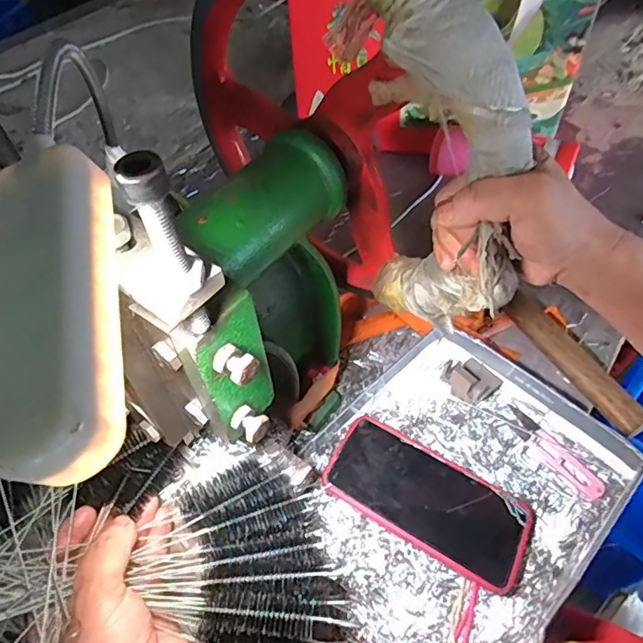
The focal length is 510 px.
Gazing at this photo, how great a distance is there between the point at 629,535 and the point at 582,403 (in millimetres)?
459

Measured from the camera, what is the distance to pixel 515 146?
0.872 ft

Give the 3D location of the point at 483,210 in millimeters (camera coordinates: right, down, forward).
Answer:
(88, -61, 279)

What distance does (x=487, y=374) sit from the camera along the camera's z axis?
0.49m

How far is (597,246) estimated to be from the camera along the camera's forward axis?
28.4 centimetres

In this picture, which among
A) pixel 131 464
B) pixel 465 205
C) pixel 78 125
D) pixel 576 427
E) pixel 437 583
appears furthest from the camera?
pixel 78 125

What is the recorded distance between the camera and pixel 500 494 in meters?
0.42

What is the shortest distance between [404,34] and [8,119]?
83.9 cm

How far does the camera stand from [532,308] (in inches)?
20.54

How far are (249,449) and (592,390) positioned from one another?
0.32m

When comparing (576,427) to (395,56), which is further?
(576,427)

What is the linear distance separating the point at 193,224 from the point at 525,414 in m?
0.36

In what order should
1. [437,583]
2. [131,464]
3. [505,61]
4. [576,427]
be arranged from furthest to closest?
[576,427]
[437,583]
[131,464]
[505,61]

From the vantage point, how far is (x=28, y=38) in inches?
40.01

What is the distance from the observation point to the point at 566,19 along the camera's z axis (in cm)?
56.4

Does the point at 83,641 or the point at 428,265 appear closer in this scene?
the point at 83,641

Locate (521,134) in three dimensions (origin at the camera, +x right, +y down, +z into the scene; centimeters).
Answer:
(10.3, -9.6, 26.3)

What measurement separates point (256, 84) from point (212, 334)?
0.96 m

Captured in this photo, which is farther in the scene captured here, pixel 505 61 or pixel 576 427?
pixel 576 427

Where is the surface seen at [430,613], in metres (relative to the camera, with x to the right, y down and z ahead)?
(0.080, 0.217, 0.378)

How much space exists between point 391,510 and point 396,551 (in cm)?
3.1

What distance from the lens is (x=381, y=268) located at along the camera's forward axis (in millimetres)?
402

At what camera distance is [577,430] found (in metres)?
0.46
